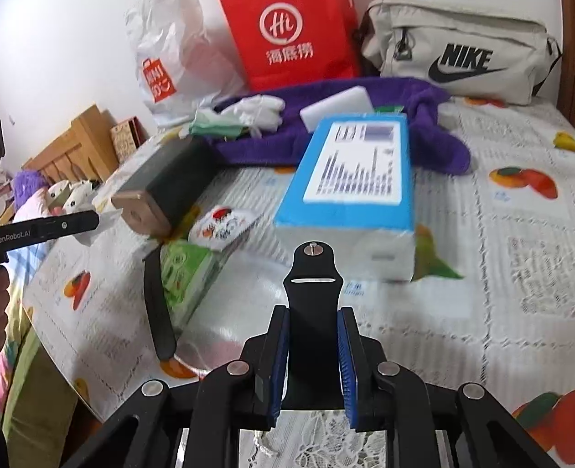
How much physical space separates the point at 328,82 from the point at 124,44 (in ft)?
2.389

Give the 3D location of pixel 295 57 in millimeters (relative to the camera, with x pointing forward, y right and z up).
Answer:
(460, 7, 337)

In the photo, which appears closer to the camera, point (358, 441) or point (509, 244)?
point (358, 441)

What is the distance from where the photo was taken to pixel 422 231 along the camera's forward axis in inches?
8.38

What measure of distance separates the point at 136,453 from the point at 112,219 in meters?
0.241

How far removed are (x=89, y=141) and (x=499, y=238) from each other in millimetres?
1210

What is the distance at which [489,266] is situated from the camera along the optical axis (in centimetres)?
17.0

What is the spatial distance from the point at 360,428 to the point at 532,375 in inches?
5.67

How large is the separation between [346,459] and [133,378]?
0.174m

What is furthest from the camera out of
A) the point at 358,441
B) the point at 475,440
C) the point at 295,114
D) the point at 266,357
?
the point at 295,114

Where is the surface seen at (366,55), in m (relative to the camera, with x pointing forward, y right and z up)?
(0.428, 0.138, 0.331)

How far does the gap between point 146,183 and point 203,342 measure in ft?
0.599

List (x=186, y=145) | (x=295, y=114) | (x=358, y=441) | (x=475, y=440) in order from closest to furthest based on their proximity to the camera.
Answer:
(x=475, y=440) < (x=358, y=441) < (x=186, y=145) < (x=295, y=114)

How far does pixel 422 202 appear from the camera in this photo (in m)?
0.235

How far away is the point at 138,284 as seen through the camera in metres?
0.262

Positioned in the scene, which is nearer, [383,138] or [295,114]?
[383,138]

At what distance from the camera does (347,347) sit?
88mm

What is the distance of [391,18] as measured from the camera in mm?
352

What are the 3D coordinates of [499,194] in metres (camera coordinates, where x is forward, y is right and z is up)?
(0.213, 0.202, 0.041)

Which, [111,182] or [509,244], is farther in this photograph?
[111,182]

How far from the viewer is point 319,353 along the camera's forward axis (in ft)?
0.356

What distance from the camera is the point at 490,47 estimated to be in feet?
0.951

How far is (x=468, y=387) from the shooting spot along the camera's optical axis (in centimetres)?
5.8
